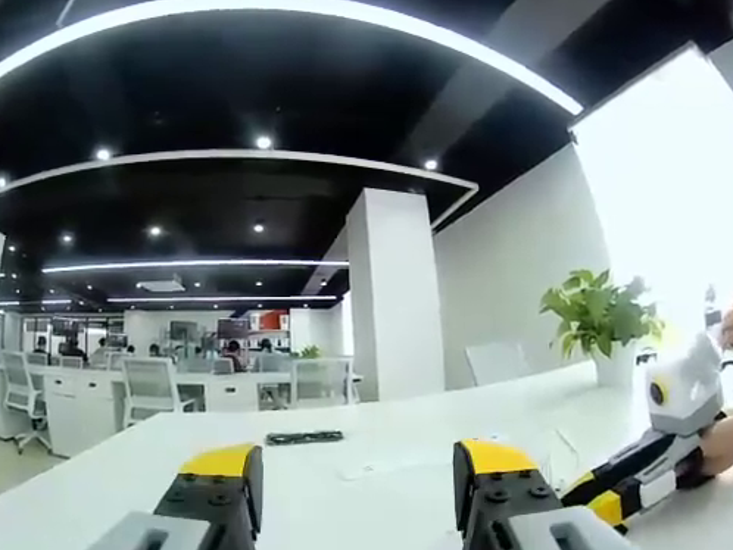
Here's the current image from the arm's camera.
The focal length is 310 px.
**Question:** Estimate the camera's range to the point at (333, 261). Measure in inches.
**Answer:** 189.6 in.

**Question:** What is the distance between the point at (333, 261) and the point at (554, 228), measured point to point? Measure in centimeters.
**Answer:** Approximately 325.0 cm.

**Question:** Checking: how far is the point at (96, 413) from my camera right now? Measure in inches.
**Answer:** The depth is 60.1 in.

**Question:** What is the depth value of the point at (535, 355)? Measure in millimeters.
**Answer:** 2543 mm or so.

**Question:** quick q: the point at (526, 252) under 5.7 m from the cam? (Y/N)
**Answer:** Y

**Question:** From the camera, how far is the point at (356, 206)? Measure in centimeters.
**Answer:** The point at (356, 206) sits about 344.1 cm away.

